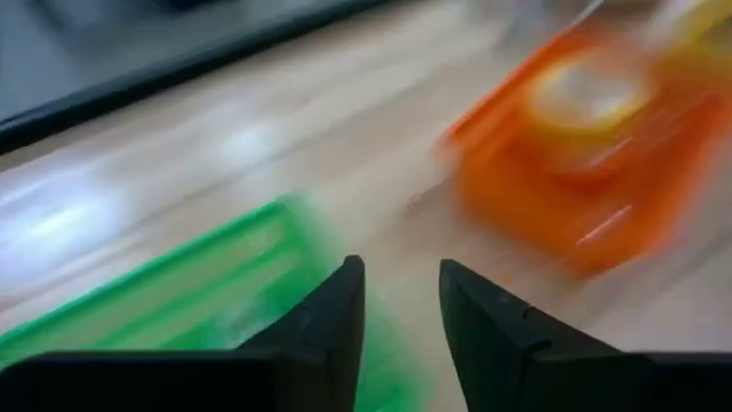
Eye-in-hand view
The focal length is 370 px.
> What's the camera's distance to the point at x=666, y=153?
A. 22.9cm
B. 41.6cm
A
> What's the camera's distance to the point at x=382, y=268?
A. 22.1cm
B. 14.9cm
A
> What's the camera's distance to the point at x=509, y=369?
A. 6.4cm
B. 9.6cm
A
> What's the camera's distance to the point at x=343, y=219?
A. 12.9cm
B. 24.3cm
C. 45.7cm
B
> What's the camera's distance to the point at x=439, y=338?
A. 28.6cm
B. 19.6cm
B
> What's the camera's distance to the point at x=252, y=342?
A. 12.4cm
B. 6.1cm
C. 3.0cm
B
